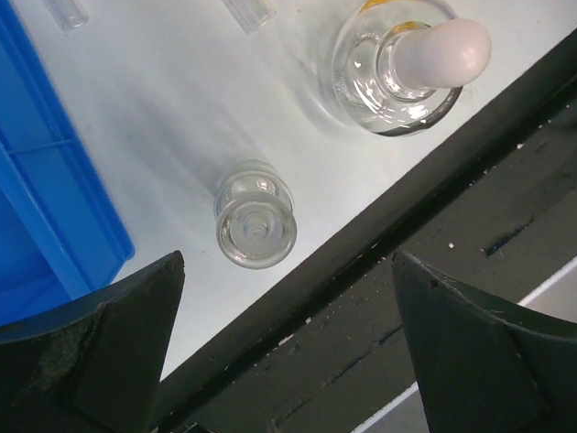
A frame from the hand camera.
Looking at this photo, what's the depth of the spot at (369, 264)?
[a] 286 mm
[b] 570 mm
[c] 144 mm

[a]

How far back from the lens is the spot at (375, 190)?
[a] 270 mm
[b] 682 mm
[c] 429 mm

[a]

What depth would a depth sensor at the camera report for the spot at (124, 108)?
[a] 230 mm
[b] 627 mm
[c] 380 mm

[a]

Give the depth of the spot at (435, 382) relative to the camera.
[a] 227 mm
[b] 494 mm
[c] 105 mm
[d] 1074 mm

[c]

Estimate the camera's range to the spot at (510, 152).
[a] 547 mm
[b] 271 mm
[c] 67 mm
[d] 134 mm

[b]

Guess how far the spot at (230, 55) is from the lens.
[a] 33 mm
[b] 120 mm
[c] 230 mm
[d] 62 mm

[c]

